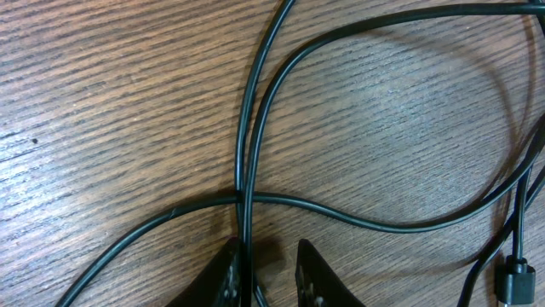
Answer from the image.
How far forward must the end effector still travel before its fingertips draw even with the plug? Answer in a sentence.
Along the gripper's pointing direction, the plug lies ahead of the fingertips by 20 millimetres.

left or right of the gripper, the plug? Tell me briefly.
Measured against the claw, the plug lies right.

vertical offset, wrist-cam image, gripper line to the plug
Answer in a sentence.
Relative to where the jaws point in the wrist view, the plug is 34 millimetres down.

